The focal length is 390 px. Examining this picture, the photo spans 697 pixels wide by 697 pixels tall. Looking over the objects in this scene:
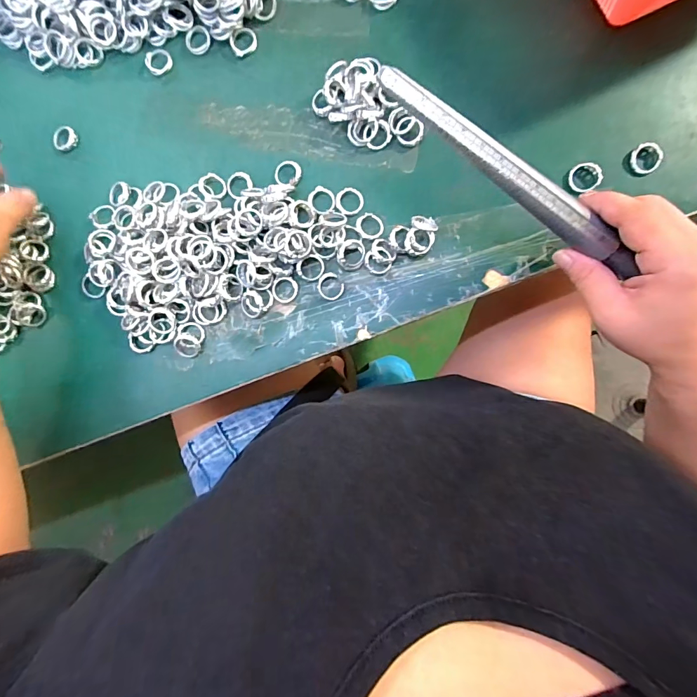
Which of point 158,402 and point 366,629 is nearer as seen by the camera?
point 366,629

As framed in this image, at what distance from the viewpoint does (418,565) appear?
165 mm

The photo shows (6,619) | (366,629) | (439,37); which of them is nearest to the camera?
(366,629)

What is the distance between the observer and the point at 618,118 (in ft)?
0.988

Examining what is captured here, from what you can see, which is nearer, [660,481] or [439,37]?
[660,481]

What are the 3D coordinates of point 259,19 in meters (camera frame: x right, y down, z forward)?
(-0.076, -0.279, 0.318)

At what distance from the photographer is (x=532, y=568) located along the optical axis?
6.69 inches

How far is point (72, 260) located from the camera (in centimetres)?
32.5

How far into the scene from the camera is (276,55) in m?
0.321

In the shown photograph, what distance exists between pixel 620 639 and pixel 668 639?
18 mm

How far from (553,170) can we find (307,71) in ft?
0.710

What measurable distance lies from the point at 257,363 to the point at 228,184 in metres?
0.152

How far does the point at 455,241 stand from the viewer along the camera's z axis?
0.312m

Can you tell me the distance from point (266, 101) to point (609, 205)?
0.270 meters

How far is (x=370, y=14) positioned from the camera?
12.48 inches

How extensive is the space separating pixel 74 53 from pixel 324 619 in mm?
458

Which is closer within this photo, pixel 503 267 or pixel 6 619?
pixel 6 619

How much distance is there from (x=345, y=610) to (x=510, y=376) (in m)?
0.359

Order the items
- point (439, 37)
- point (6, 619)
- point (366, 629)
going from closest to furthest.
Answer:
point (366, 629), point (6, 619), point (439, 37)

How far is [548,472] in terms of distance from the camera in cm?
20.0

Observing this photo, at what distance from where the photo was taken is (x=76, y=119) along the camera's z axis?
1.081ft

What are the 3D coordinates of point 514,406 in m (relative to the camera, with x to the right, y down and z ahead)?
(0.104, 0.036, 0.254)

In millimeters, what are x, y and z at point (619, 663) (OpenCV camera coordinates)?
(94, 110, 145)
